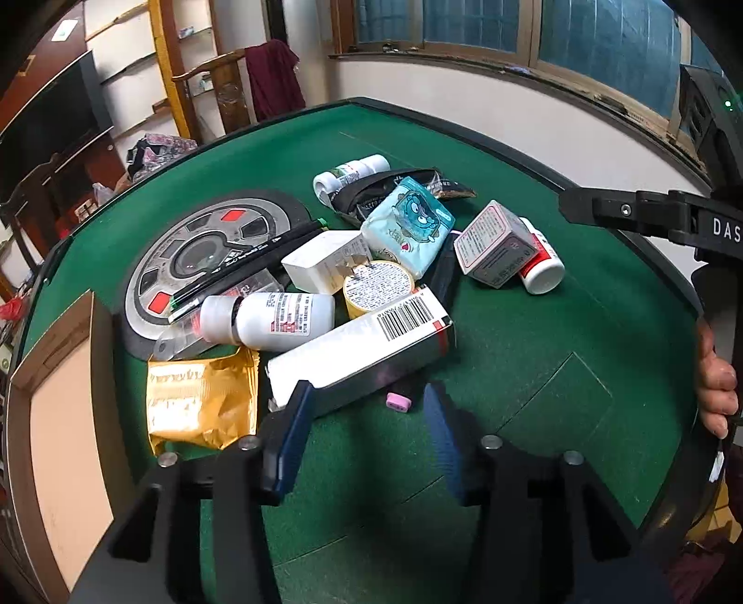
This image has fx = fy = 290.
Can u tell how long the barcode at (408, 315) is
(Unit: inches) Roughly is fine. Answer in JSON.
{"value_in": 1}
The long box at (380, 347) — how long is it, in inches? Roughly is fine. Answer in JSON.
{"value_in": 4}
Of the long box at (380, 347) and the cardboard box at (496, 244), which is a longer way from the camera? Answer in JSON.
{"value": "cardboard box"}
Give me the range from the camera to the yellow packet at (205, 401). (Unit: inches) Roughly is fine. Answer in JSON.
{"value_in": 5}
